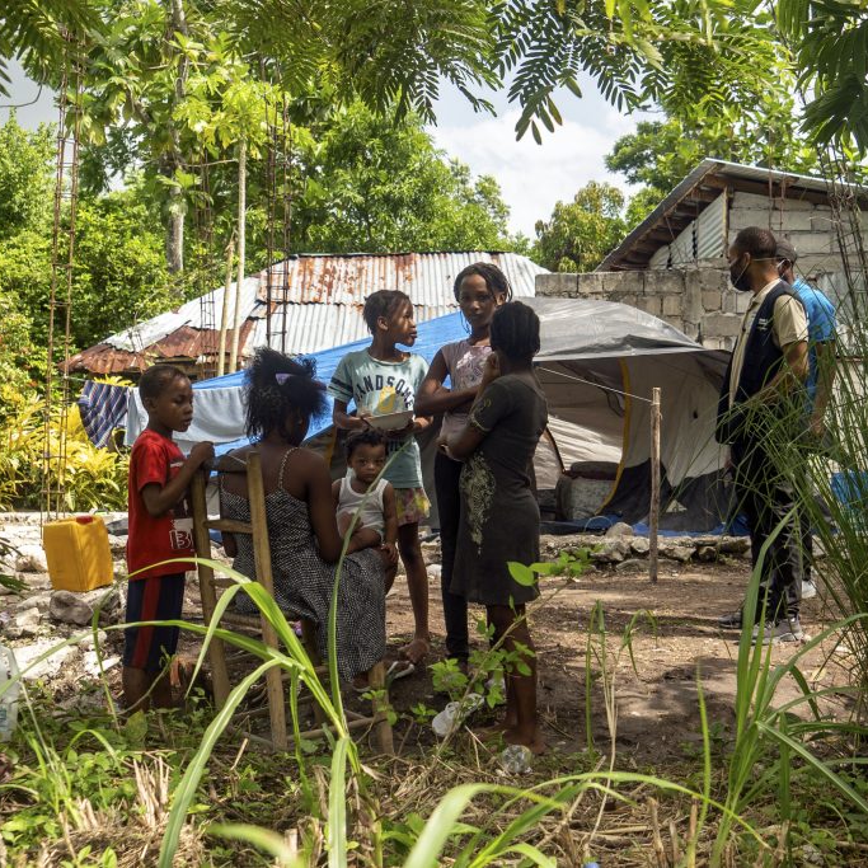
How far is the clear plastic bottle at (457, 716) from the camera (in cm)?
339.5
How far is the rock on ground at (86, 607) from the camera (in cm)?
555.9
